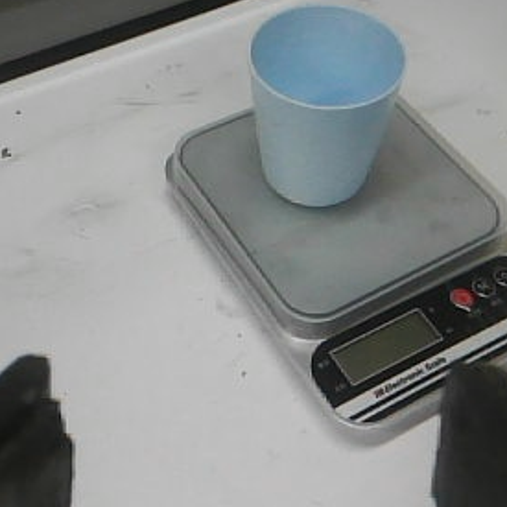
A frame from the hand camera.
1. The cup near [323, 129] — depth?
That's 41.4 cm.
2. How wide is the cup near [323, 129], for grasping purposes?
Approximately 6.6 cm.
3. Length of the cup near [323, 129] (longest side)?
Maybe 9.9 cm.
